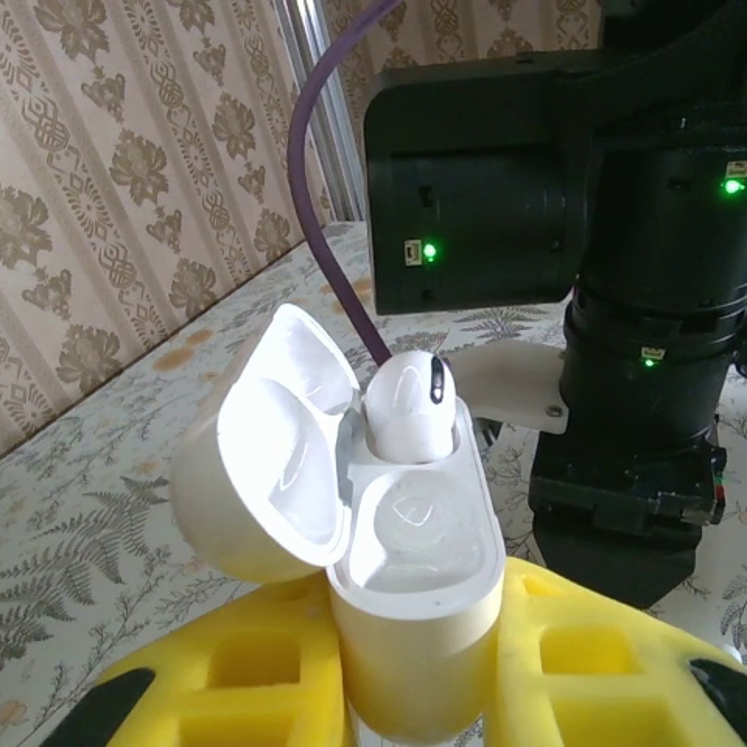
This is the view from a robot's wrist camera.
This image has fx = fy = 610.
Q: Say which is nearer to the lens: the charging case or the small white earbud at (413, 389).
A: I'd say the charging case.
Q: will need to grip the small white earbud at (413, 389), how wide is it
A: Approximately 14 millimeters.
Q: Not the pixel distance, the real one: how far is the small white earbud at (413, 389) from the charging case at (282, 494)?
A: They're about 32 millimeters apart.
